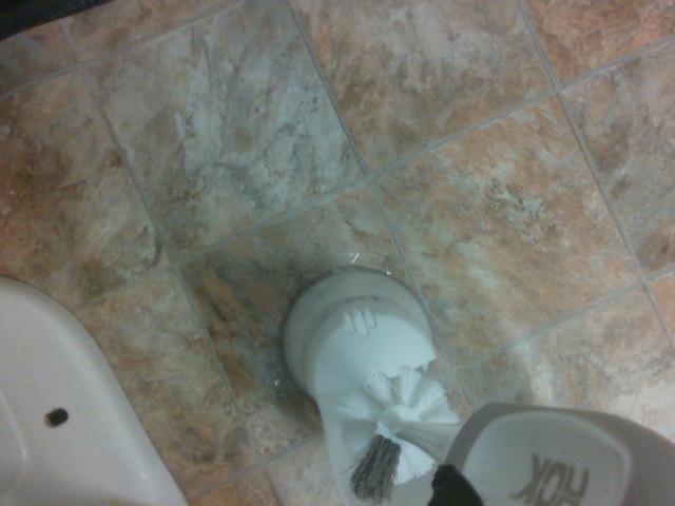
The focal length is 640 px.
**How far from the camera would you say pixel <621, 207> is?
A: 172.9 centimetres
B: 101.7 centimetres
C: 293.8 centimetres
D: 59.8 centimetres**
D

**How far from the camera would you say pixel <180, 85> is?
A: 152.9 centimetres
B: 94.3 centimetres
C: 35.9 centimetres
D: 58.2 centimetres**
D

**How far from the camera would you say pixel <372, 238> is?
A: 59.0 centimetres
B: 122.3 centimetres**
A

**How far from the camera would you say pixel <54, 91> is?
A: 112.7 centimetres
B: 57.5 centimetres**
B

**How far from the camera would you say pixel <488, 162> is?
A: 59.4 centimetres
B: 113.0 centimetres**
A

